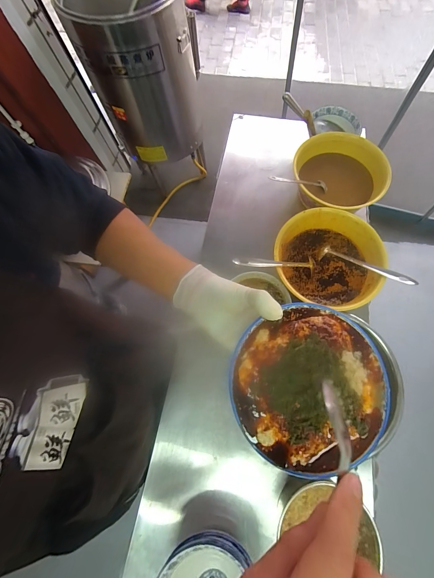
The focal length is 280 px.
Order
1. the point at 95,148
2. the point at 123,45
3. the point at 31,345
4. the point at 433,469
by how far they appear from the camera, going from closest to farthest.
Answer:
the point at 31,345
the point at 123,45
the point at 95,148
the point at 433,469

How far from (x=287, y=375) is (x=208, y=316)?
14.1cm

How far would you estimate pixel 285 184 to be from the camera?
876 mm

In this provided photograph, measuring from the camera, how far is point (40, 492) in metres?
0.339

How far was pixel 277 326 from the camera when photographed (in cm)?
34.2

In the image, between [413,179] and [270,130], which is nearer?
[270,130]

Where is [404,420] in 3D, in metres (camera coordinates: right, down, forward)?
(1.161, 0.772, 1.721)

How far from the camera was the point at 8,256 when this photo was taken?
25.9 cm

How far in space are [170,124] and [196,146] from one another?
0.226m

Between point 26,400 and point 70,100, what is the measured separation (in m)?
1.433

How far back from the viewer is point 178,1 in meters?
0.949

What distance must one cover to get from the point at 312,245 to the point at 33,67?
124.1 centimetres

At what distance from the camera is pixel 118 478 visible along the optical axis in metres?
0.464

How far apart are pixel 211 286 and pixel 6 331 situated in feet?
0.720

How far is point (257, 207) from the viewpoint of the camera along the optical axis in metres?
0.874

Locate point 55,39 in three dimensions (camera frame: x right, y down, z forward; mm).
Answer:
(-654, -1041, 1095)

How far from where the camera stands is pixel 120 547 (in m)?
1.581

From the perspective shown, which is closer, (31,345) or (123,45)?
(31,345)

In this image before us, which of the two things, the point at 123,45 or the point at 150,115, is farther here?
the point at 150,115

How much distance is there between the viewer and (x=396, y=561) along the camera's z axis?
1.697 meters

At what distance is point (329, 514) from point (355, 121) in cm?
103.8

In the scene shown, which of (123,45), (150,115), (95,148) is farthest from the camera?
(95,148)

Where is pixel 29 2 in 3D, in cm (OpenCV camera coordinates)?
(-67.5, -105.5, 95.9)
